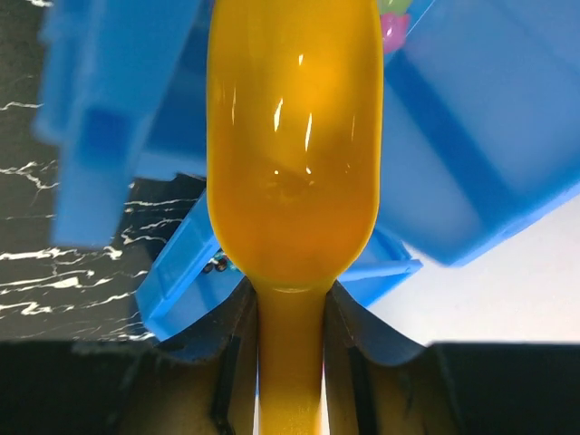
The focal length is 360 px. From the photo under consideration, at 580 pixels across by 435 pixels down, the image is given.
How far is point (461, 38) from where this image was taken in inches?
6.33

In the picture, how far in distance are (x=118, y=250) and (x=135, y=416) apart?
29.1 cm

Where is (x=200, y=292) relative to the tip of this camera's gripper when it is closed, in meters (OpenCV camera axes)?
(-0.091, 0.051, 0.205)

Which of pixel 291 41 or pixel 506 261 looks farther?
pixel 506 261

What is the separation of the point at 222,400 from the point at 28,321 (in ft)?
1.122

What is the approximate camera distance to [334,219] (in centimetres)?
11.5

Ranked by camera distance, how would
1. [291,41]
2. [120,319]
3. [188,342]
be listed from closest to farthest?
[188,342] → [291,41] → [120,319]

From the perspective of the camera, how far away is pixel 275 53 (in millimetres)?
105

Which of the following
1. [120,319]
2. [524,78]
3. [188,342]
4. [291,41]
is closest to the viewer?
[188,342]

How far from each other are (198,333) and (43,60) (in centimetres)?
16.3

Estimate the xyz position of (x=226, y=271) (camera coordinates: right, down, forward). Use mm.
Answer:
(-75, 55, 393)

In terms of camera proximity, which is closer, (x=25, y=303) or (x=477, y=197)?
(x=477, y=197)

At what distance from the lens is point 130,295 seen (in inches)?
14.31

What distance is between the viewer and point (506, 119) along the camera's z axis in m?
0.148

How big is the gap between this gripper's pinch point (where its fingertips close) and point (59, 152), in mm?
155

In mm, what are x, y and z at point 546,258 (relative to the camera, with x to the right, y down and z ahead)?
(297, 44, 413)

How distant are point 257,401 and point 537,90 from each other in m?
0.162

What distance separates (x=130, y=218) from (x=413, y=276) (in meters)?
0.429

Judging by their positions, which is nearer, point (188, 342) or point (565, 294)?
point (188, 342)

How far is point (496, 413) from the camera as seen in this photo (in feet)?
0.096

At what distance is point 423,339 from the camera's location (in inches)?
1.35

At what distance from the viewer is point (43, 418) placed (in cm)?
2.9

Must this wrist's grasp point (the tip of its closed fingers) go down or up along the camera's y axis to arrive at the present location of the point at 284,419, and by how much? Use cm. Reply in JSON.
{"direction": "down", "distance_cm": 4.9}

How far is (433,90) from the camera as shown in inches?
6.62

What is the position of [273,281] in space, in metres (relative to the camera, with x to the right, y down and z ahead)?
(-0.007, 0.020, 0.116)

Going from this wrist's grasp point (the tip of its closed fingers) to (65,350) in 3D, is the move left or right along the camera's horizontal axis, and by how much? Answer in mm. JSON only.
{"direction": "left", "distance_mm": 20}

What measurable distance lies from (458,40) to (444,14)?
0.015 metres
